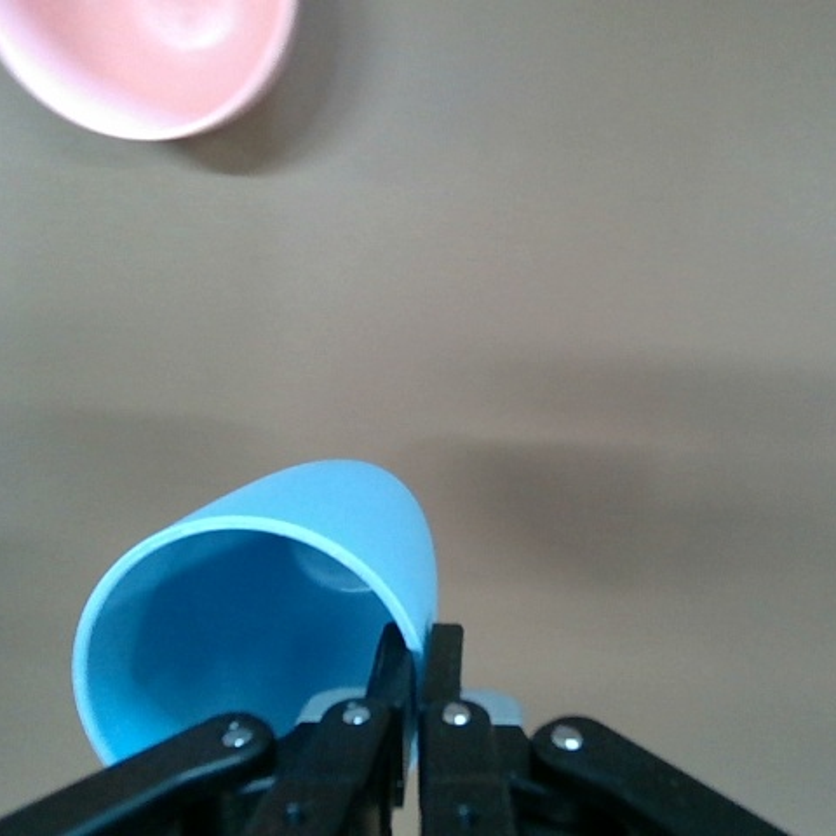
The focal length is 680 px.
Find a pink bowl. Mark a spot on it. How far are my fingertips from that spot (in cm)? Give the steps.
Where the fingertips would meet: at (426, 666), depth ~ 16.4 cm
Pink bowl: at (136, 61), depth ~ 31.4 cm
Ahead = object depth - fingertip depth = 31.4 - 16.4 = 15.0 cm
Right of the fingertips ~ -14.7 cm
Down from the fingertips ~ -22.9 cm
Distance = sqrt(ahead**2 + right**2 + down**2) = sqrt(15.0**2 + (-14.7)**2 + (-22.9)**2) = 31.1 cm
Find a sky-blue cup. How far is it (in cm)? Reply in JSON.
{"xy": [267, 601], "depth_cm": 23.0}
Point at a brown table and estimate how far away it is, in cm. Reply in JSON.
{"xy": [746, 314], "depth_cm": 35.9}
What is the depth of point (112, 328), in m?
0.367
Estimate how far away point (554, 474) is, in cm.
38.3
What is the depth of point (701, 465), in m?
0.380
